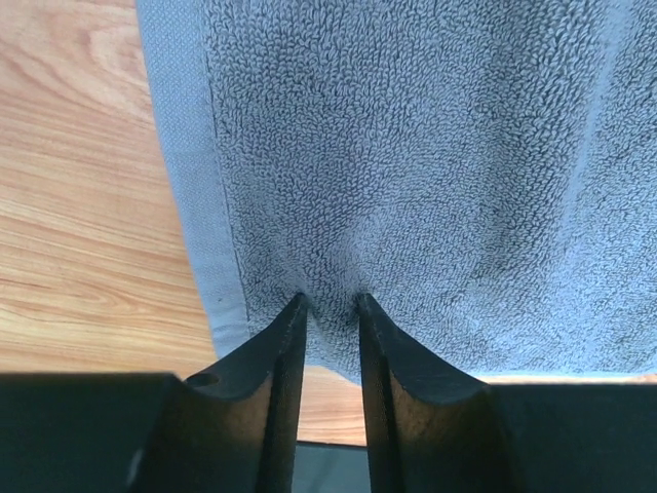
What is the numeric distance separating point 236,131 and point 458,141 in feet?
0.20

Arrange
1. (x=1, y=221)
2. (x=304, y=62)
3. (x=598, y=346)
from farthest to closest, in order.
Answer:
(x=598, y=346), (x=1, y=221), (x=304, y=62)

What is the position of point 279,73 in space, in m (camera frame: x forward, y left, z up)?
(0.101, 0.014, 0.044)

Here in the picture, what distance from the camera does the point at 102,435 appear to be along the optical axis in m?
0.03

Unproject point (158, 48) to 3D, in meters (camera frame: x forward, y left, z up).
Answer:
(0.096, 0.043, 0.049)

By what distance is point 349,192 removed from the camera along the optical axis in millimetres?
119

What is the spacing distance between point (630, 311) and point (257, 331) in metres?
0.14

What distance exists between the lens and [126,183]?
0.12 m

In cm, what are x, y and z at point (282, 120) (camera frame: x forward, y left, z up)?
(10.7, 1.4, 3.4)

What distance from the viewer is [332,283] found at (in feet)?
0.45

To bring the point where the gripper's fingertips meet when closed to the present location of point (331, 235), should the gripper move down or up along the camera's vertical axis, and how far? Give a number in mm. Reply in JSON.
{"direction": "up", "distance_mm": 25}

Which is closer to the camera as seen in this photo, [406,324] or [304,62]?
[304,62]

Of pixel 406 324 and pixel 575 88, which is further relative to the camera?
pixel 406 324

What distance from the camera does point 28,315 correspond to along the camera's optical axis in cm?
14.5

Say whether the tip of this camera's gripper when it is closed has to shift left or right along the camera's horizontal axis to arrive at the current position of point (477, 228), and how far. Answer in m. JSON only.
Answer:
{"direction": "right", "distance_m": 0.048}

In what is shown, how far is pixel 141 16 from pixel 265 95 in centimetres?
3.3

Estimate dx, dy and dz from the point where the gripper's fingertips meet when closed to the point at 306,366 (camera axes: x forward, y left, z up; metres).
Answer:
(0.025, 0.011, -0.030)

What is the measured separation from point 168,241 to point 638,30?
145 millimetres

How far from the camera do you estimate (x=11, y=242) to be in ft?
0.41

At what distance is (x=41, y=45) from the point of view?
9.5 centimetres

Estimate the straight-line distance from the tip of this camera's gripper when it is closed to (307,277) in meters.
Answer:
0.02

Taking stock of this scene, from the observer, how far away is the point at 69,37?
94 millimetres

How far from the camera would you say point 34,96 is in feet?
0.33

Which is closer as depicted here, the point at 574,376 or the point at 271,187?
the point at 271,187

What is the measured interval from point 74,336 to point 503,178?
164 millimetres

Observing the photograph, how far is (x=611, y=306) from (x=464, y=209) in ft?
0.26

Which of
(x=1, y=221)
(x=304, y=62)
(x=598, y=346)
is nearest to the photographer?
(x=304, y=62)
